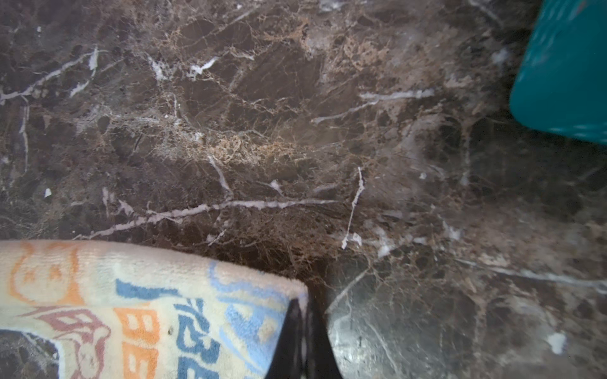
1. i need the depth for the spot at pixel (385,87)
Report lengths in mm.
Estimated at 147 mm.
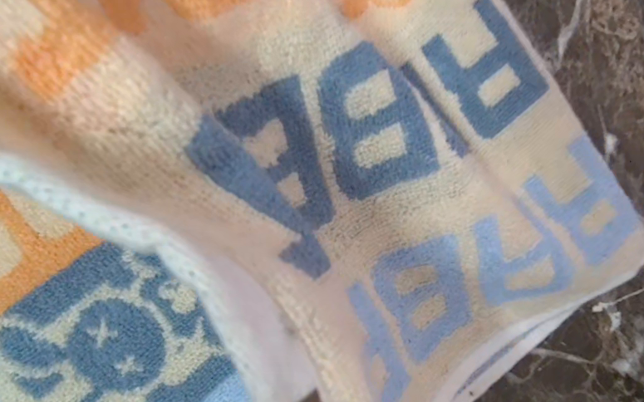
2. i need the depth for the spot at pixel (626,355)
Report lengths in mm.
Estimated at 227 mm.
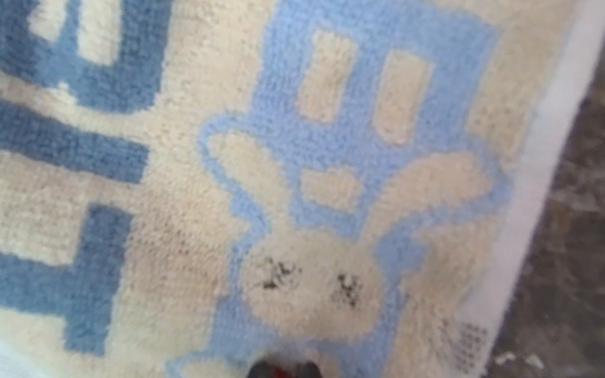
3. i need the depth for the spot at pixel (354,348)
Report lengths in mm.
Estimated at 97 mm.
